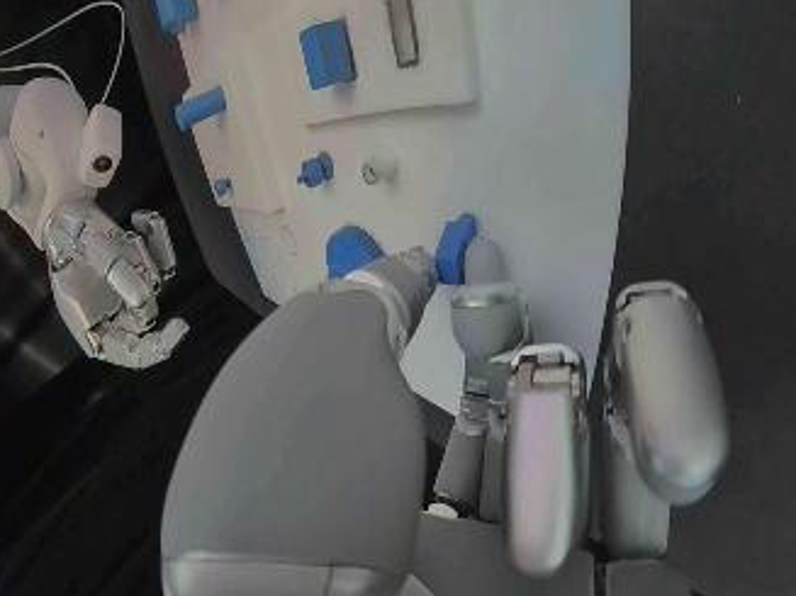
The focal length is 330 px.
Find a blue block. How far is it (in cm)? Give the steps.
Location: (327, 49)
Opposite edges: (321, 26), (334, 83)
Size in the image = sqrt((334 - 321)**2 + (83 - 26)**2) = 58 px
Actual size ~ 2.1 cm
Distance from the camera = focal length * actual size / size in the image = 330 * 2.1 / 58 = 11.9 cm
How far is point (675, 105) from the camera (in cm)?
7.3
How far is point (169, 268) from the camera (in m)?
0.242
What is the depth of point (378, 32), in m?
0.111
